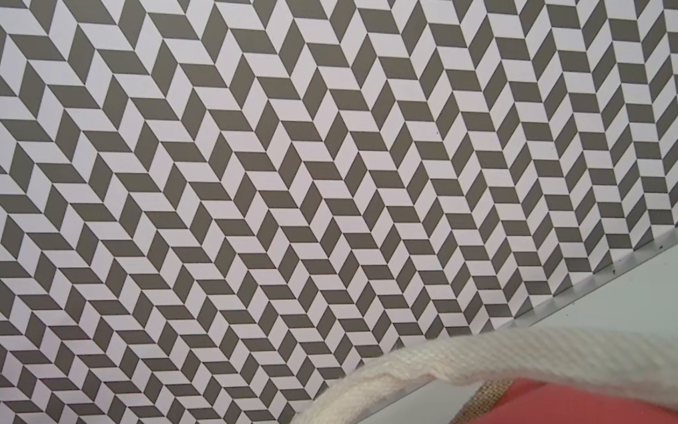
Prompt: Depth reading at pixel (125,282), in meters? Roughly is fine. Leave out the unit.
Response: 0.40

Prompt: Depth reading at pixel (83,211), in meters? Roughly is fine. Leave out the unit.
Response: 0.37

Prompt: Depth reading at pixel (556,25), in meters? Roughly is fine. Leave out the unit.
Response: 0.42

Prompt: Depth reading at pixel (60,9), in meters? Roughly is fine. Leave out the unit.
Response: 0.32

